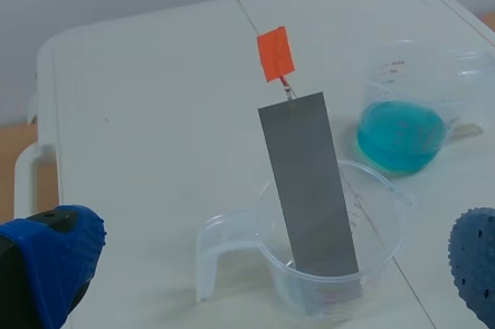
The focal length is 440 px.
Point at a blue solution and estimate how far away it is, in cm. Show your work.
Pixel: (401, 133)
Edge pixels: (359, 125), (439, 148)
Apparent size = sqrt((439 - 359)^2 + (148 - 125)^2) = 83 px
Physical size ≈ 7.2 cm
Distance from the camera = focal length * physical size / apparent size = 440 * 7.2 / 83 = 38.2 cm
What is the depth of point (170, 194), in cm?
39.9
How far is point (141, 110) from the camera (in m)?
0.47
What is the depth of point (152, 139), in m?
0.44
